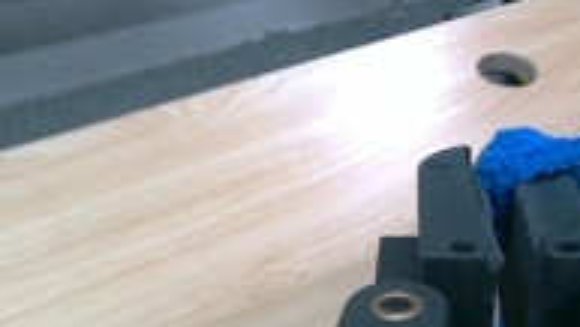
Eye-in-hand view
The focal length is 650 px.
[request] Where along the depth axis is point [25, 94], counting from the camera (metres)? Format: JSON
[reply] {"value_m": 1.519}
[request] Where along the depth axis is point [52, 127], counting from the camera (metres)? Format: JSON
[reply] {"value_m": 1.427}
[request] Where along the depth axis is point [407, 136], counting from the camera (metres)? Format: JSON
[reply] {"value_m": 0.451}
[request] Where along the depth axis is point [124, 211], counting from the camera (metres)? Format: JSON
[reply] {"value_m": 0.414}
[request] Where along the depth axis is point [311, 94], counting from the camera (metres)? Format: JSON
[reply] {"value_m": 0.492}
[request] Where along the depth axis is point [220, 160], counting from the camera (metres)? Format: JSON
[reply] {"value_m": 0.444}
